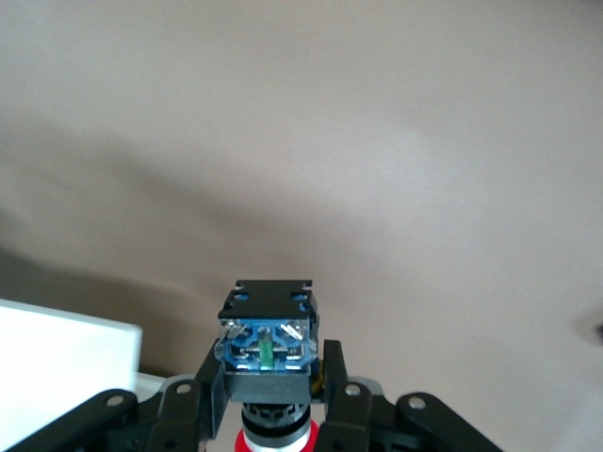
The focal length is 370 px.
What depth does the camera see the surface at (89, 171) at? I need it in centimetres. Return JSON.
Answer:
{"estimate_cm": 38.2}
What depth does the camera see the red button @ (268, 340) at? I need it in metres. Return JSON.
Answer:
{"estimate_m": 0.133}
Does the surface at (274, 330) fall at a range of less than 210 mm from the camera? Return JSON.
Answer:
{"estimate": true}
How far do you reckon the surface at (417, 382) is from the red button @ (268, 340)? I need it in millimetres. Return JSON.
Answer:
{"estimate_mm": 311}
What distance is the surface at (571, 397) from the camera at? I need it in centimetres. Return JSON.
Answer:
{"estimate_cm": 37.5}
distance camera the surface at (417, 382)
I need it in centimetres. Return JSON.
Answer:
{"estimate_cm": 38.5}
